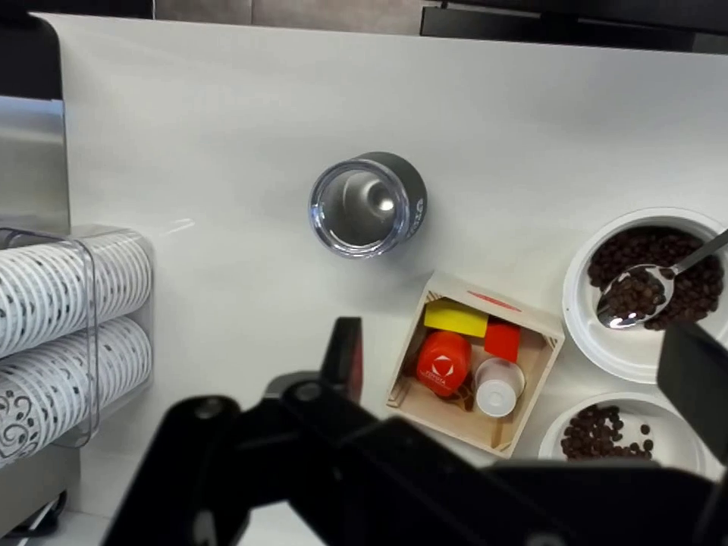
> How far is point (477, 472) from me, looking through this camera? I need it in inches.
Point (477, 472) is at a depth of 3.3 inches.
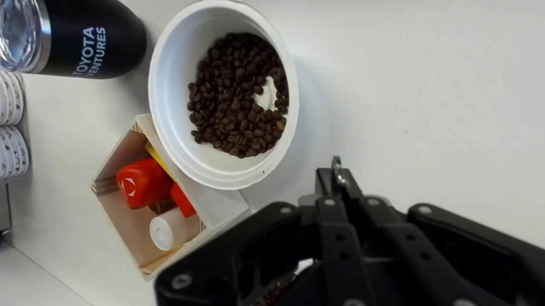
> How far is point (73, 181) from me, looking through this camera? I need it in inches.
Point (73, 181) is at a depth of 19.8 inches.
